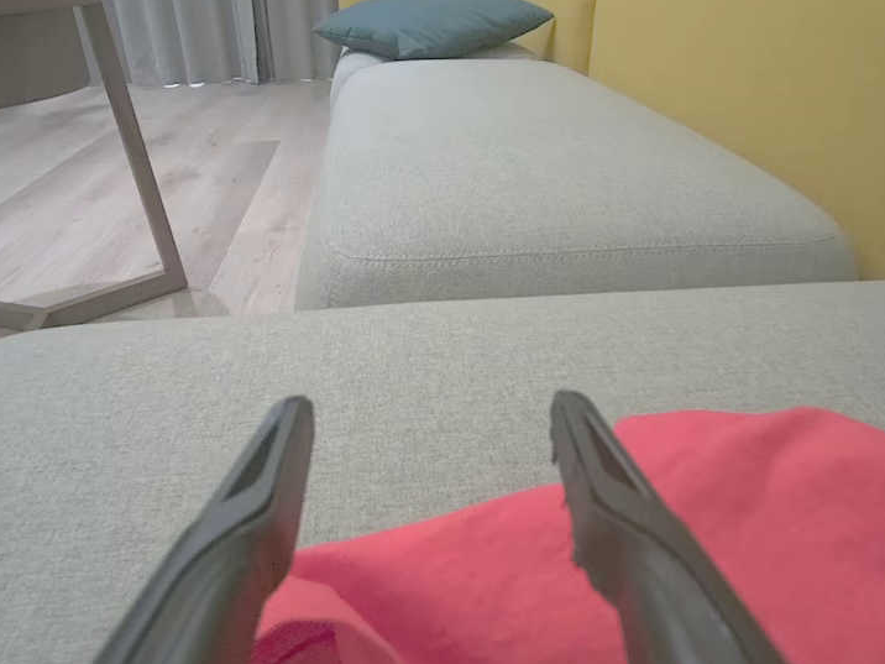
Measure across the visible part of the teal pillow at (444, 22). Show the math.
Real size ≈ 64.2 cm
Endpoints: (315, 26), (549, 19)
Size in the image = √((549 - 315)² + (26 - 19)²) = 234 px
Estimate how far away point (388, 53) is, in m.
1.50
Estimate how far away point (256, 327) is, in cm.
38.0
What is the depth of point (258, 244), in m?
1.42
